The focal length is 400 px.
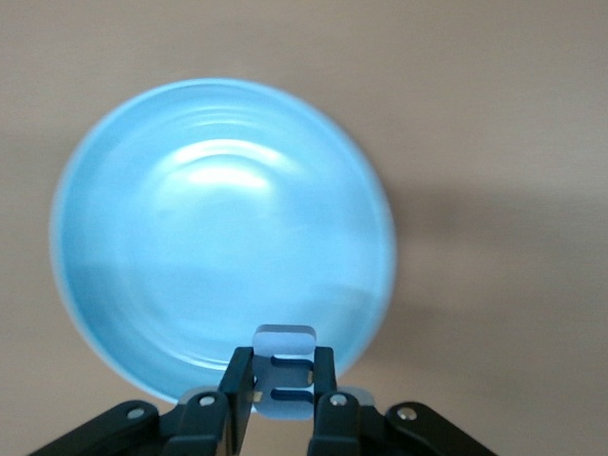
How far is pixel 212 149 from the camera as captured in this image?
0.241m

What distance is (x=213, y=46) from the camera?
23.8cm

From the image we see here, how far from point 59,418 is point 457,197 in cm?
31.7

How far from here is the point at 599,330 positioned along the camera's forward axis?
245 mm

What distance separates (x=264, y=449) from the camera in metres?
0.277

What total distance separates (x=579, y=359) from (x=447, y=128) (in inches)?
6.70

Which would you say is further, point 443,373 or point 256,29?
point 443,373

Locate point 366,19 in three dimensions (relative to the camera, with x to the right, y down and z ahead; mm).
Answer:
(36, -120, 228)

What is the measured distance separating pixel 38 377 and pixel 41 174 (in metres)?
0.146

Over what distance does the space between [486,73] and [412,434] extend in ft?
0.674

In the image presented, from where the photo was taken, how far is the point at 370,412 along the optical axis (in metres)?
0.120

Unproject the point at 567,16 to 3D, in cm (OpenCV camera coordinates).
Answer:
(14.6, -11.7, 21.9)

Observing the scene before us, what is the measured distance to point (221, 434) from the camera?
0.322ft

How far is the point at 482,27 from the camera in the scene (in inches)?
8.81

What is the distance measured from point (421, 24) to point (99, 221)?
0.226 meters

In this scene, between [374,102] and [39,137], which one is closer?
[374,102]

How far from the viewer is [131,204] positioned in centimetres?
25.0

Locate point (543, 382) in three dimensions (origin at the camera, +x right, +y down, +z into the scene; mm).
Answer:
(156, 100, 253)

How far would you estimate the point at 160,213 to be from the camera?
0.822ft

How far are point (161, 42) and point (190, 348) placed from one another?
193mm

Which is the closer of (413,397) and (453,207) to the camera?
(453,207)
